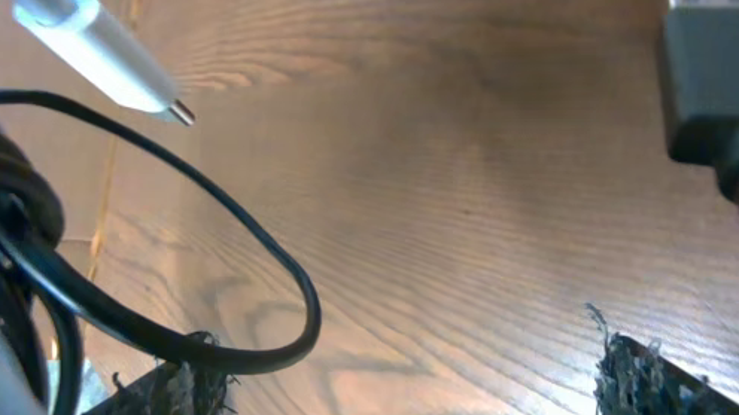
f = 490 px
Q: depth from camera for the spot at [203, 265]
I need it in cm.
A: It's about 52.9 cm away.
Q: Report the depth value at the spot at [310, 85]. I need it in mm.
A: Around 401 mm.
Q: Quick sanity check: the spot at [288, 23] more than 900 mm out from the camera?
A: no
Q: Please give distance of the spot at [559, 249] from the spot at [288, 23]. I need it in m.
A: Looks like 0.334 m.
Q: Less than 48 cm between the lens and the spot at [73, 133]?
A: no
